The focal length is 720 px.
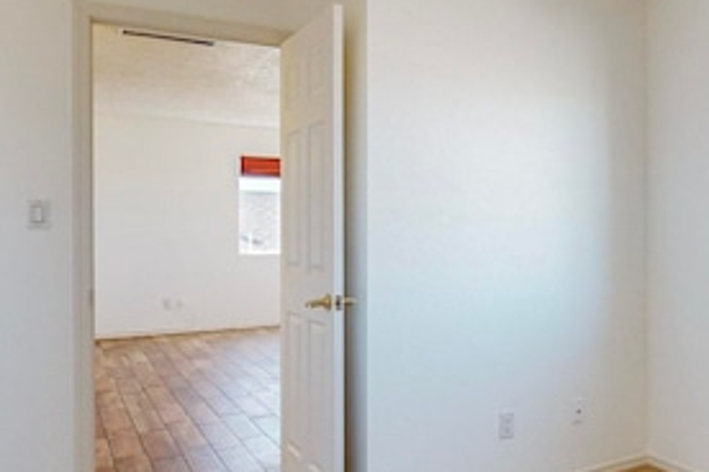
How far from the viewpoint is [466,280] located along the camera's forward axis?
3.02 meters

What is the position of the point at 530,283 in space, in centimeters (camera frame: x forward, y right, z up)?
(314, 80, -22)

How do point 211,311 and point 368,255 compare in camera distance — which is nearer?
point 368,255

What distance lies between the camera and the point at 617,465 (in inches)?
131

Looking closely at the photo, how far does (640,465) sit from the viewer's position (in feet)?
11.1

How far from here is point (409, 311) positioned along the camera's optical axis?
2919 millimetres

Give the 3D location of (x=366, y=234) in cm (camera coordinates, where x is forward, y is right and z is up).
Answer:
(286, 6, 1)

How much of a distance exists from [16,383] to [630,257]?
268 centimetres

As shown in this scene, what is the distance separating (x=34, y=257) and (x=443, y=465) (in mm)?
1795

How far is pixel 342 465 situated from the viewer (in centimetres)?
279

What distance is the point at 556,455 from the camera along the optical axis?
320 cm

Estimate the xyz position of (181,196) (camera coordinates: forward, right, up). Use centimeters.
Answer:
(857, -185, 45)

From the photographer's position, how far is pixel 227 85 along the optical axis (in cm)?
658

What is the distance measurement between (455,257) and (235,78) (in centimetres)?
379

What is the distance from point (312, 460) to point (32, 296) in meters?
1.25

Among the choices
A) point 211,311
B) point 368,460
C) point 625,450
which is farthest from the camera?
point 211,311

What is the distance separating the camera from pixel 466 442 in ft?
9.89

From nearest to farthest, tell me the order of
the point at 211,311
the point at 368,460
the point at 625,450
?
the point at 368,460, the point at 625,450, the point at 211,311

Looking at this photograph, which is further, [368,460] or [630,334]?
[630,334]

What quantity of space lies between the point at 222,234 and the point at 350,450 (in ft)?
19.7

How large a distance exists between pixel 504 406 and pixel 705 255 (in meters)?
1.15

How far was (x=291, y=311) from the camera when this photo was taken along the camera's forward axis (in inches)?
130

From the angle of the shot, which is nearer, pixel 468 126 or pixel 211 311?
pixel 468 126
